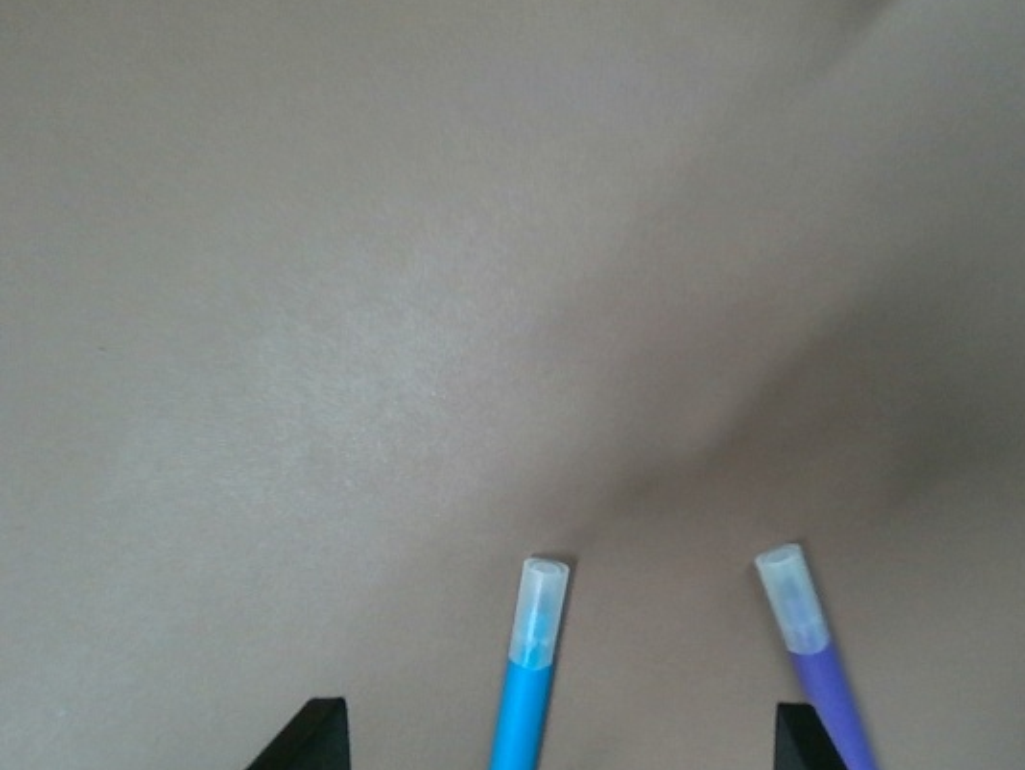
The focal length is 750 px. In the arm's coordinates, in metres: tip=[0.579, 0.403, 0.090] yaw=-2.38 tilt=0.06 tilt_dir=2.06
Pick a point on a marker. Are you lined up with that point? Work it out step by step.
Marker: at (544, 577)
Where the gripper would land: (589, 575)
Error right in the image ≈ -0.016 m
Error up in the image ≈ 0.002 m
Image right, in the arm's axes = (cos(yaw), sin(yaw)) = (cos(-2.38), sin(-2.38)) = (-0.724, -0.690)
Image up, in the arm's axes = (-sin(yaw), cos(yaw)) = (0.690, -0.724)
Move = error right * image right + error up * image up = -0.016 * (-0.724, -0.690) + 0.002 * (0.690, -0.724) = (0.013, 0.010) m
Target = tip + move = (0.579, 0.403) + (0.013, 0.010) = (0.592, 0.413) m
Distance to move = sqrt(0.013^2 + 0.010^2) = 0.016 m
Lined up (within 0.02 m)? 0.016 < 0.02, so yes
